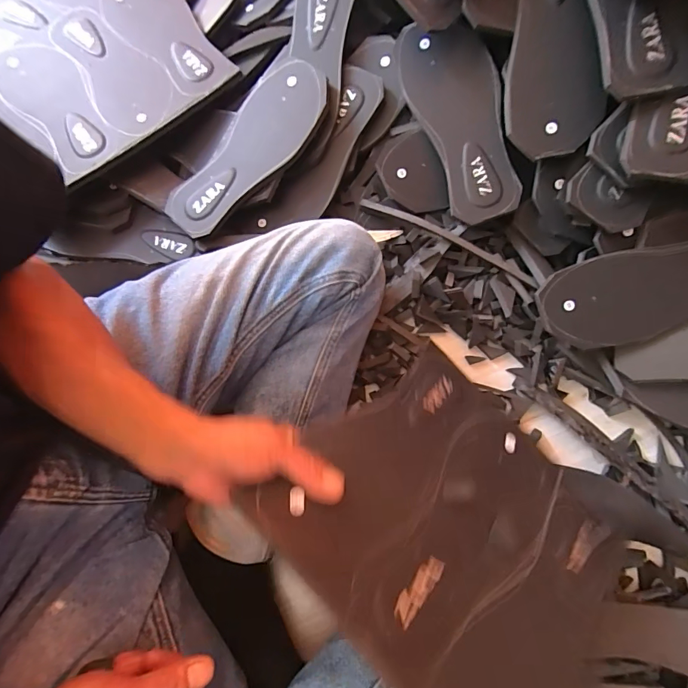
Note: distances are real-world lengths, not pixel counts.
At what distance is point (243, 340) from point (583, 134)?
0.419m

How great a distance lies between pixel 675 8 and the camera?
14.75 inches

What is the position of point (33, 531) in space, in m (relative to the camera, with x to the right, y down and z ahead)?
(-0.242, 0.146, 0.313)

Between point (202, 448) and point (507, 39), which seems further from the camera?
point (507, 39)

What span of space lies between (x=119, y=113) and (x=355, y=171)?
1.027 feet

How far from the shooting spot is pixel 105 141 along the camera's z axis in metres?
0.500

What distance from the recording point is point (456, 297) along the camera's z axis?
499 mm

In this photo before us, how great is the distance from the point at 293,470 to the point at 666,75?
1.590 ft

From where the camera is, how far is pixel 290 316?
0.394 meters

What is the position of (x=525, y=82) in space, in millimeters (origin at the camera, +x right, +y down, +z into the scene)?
(196, -282, 434)

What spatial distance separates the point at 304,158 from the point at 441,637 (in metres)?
0.499

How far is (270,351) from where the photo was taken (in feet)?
1.341

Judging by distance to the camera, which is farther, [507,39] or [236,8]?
[236,8]

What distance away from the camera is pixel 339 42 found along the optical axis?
49.0cm

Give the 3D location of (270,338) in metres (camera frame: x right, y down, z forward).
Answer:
(-0.072, -0.006, 0.398)

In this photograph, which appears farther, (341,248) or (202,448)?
(341,248)

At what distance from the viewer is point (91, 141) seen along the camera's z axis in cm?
49.5

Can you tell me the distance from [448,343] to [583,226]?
0.208 m

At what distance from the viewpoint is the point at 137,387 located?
298mm

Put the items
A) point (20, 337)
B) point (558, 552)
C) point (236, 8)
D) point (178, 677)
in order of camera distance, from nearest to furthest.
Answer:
point (178, 677), point (20, 337), point (558, 552), point (236, 8)

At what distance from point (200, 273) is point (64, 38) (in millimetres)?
454

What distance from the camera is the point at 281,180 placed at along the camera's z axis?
504mm

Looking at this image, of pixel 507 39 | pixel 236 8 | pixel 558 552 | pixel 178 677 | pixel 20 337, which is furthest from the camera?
pixel 236 8
